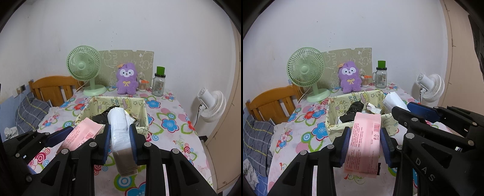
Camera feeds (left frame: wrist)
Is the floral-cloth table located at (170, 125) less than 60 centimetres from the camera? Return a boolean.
true
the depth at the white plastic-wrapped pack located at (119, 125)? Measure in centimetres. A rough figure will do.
12 centimetres
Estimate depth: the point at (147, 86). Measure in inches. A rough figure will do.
25 inches
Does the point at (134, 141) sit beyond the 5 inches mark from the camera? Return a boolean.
false
